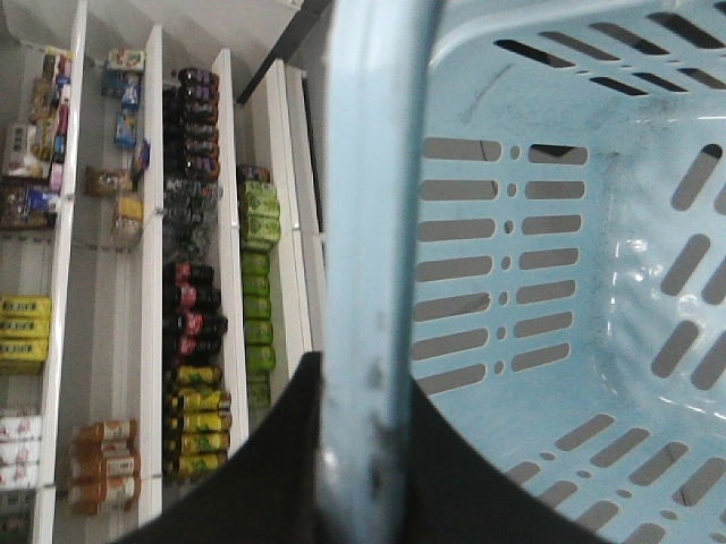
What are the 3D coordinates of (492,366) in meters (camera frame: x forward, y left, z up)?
(0.280, -0.070, -0.058)

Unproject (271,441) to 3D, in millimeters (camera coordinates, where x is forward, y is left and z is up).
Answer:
(83, 12, -28)

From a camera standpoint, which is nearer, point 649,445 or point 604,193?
point 649,445

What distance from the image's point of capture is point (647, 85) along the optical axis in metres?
0.24

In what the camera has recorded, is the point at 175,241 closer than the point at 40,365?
No

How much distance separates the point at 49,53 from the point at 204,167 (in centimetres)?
69.5

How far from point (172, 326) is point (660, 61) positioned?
2.02m

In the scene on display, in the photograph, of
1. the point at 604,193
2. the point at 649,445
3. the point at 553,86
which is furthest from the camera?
the point at 604,193

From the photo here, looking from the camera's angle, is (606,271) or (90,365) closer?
(606,271)

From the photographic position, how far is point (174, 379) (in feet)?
6.64

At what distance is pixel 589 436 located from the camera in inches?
10.80

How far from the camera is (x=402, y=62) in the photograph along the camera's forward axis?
81mm

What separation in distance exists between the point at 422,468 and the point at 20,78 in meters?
2.71

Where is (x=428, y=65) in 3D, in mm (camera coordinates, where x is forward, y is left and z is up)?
(84, -11, 27)

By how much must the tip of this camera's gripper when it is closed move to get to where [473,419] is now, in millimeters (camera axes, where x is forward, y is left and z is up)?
(146, -57, -50)

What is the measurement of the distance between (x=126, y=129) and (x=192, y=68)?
0.38m

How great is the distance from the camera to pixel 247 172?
247.9cm

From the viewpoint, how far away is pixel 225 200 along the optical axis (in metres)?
2.31

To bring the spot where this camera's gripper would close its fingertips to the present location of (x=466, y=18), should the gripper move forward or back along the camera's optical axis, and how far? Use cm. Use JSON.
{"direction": "forward", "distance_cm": 7.0}

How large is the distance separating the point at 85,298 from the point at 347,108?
90.51 inches

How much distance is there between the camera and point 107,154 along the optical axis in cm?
239.8

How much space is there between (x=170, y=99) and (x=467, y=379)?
2418 mm

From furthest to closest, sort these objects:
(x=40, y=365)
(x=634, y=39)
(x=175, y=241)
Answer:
(x=175, y=241) → (x=40, y=365) → (x=634, y=39)

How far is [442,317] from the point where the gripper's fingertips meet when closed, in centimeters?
14.5

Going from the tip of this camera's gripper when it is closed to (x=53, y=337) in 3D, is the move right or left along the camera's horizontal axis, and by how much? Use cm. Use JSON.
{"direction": "left", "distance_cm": 91.3}

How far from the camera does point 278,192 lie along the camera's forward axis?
246.4 cm

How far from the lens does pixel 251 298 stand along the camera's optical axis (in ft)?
7.75
